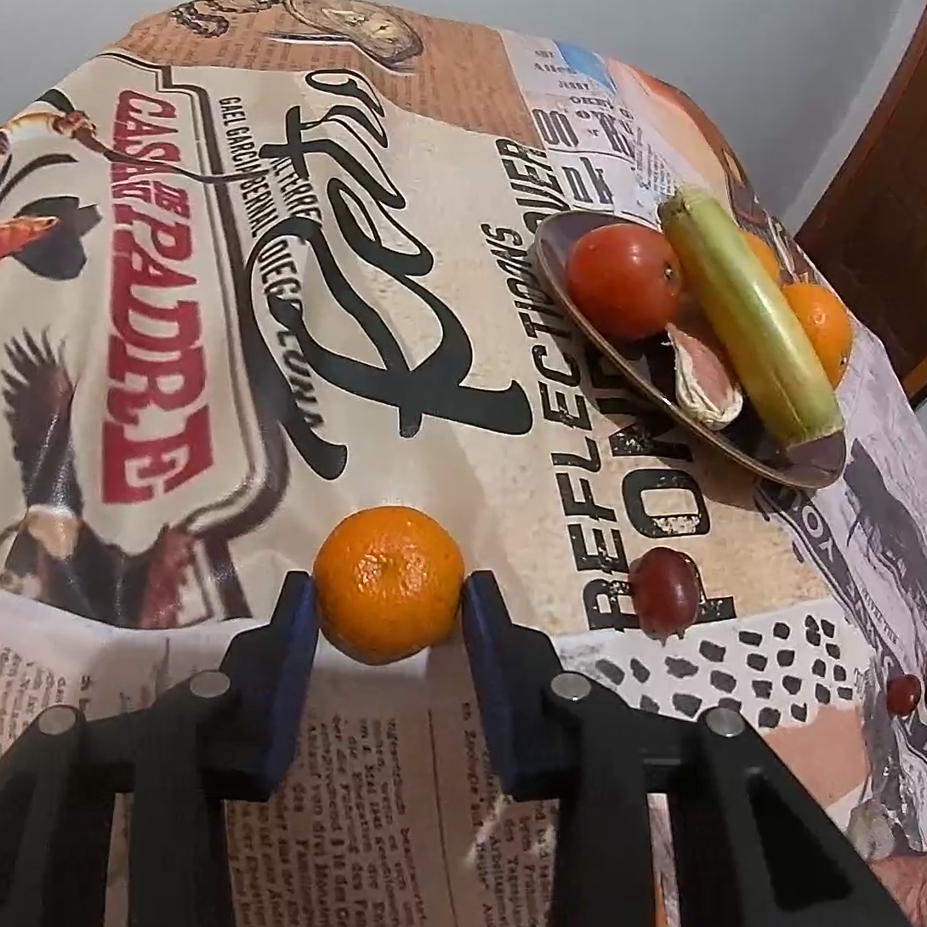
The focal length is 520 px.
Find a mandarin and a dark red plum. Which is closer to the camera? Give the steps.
Mandarin: pixel (387, 581), depth ≈ 11.3 cm
Dark red plum: pixel (663, 590), depth ≈ 13.8 cm
Compare the depths: 11.3 < 13.8
Closer to the camera: mandarin
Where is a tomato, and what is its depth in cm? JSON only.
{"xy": [622, 280], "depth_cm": 17.1}
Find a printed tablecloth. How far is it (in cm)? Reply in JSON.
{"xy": [51, 415], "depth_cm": 13.0}
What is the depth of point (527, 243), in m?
0.26
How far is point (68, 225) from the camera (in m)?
0.16
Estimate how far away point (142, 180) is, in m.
0.19
